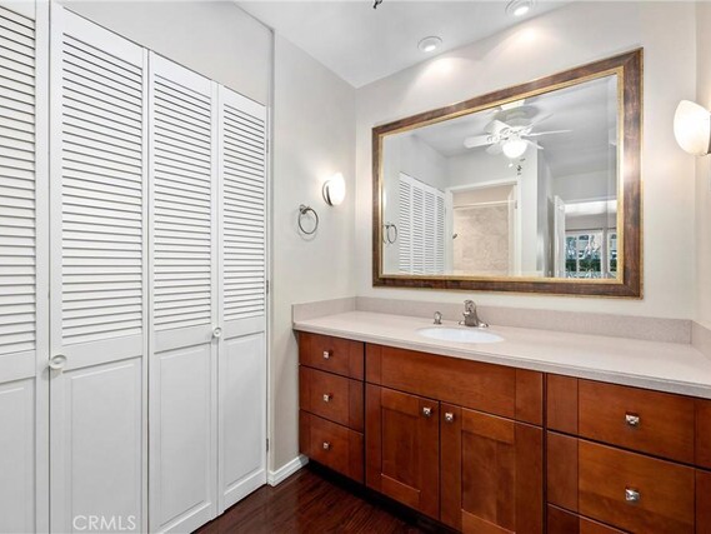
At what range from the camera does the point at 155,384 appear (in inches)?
57.3

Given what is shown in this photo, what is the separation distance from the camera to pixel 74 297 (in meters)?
1.23

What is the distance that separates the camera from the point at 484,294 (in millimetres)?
2018

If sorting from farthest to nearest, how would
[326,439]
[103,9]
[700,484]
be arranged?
1. [326,439]
2. [103,9]
3. [700,484]

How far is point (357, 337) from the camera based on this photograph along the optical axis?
176cm

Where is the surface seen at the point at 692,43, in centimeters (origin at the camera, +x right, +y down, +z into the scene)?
(147, -97, 147)

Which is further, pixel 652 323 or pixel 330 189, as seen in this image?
pixel 330 189

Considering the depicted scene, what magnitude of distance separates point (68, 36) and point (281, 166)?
102 centimetres

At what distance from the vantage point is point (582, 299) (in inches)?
67.4

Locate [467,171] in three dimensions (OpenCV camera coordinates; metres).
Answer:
(0.70, -0.60, 2.10)

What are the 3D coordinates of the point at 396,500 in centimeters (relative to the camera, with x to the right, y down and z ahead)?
(21, 116, 167)

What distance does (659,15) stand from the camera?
1526mm

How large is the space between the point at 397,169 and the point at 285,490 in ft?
7.02

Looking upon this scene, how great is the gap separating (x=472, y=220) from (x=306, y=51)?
4.95ft

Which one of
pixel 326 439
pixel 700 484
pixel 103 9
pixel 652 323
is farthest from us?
pixel 326 439

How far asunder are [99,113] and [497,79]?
1989 mm

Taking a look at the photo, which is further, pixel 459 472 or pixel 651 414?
pixel 459 472

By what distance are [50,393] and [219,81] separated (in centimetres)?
152

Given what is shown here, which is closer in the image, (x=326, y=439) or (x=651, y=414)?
(x=651, y=414)

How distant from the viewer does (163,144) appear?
4.85ft

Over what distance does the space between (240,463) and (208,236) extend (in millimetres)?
1211

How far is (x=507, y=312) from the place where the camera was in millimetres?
1919

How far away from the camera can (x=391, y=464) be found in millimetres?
1676
